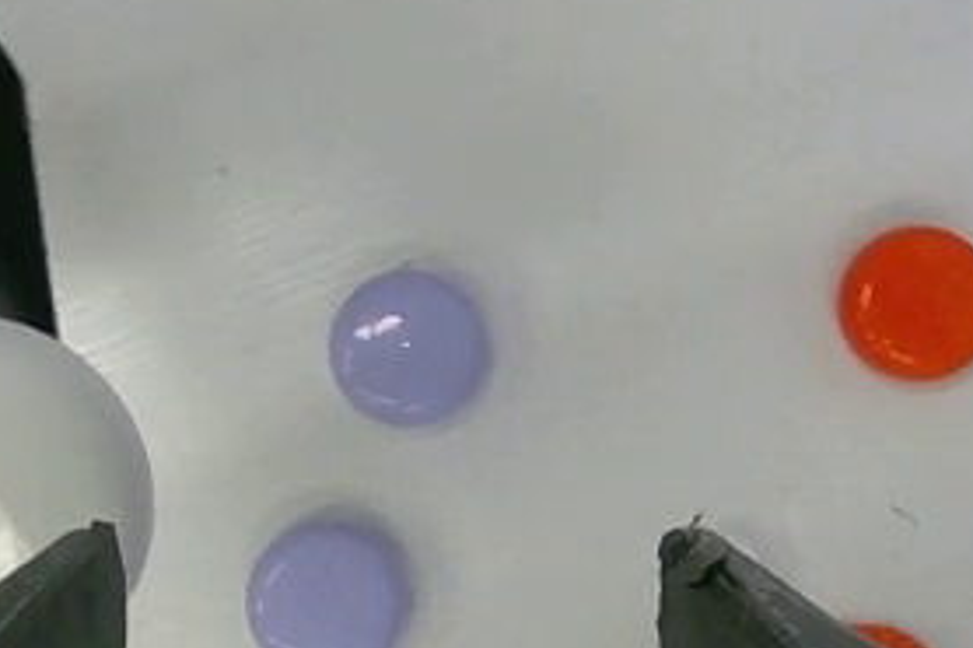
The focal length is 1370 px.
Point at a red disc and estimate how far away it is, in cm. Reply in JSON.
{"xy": [918, 299], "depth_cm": 42.2}
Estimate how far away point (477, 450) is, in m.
0.438
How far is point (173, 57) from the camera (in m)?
0.456
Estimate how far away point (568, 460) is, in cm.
43.6
